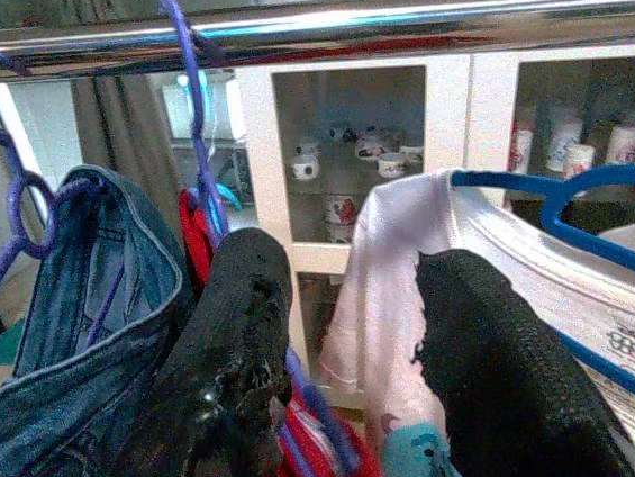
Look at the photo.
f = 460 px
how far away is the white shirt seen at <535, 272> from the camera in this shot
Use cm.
Approximately 26.4 centimetres.
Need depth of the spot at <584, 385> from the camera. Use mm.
Approximately 62 millimetres.
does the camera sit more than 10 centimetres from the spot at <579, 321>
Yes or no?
yes
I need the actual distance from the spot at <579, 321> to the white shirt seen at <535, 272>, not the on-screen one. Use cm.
Roughly 3.4 centimetres in a straight line.
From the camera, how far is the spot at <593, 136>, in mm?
The spot at <593, 136> sits about 701 millimetres away.
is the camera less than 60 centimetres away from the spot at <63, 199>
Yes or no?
yes
